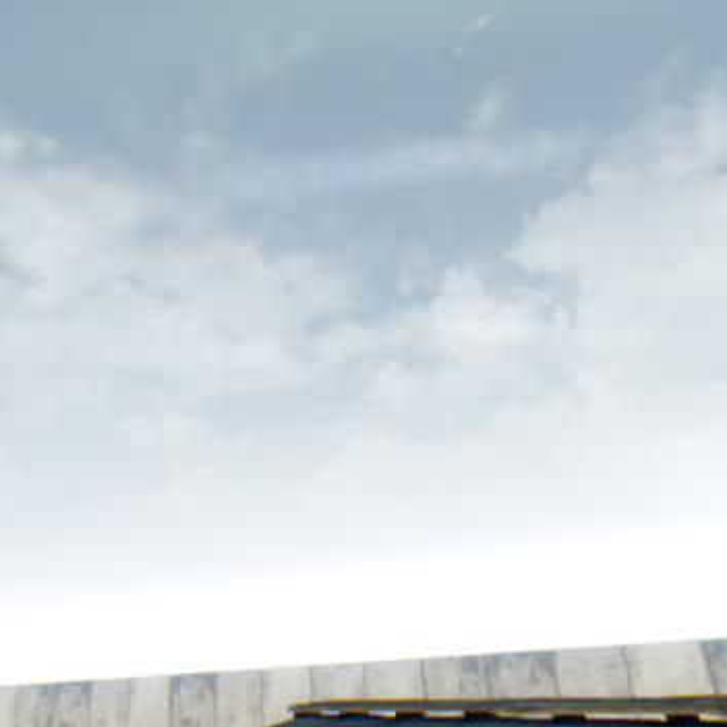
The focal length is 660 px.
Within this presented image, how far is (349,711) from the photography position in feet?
29.0

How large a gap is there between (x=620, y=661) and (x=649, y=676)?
459mm

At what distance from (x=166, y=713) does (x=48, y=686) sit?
3.83 metres

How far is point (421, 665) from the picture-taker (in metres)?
13.2

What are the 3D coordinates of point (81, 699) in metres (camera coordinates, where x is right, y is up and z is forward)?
(-6.42, -7.51, 17.15)

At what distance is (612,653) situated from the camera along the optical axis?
11602 millimetres

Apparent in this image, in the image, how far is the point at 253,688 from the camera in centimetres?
1489

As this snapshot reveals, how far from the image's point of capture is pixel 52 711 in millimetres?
17519

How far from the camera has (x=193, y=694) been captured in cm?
1561

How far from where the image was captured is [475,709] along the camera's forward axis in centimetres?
683

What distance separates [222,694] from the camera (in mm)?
15238

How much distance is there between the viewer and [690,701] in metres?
5.30

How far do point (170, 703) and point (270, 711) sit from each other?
8.63ft

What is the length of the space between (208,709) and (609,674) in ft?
27.6

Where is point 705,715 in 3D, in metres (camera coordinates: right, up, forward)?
(5.28, -5.23, 10.81)

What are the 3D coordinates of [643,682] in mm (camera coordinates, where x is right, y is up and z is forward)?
(4541, -4956, 11309)
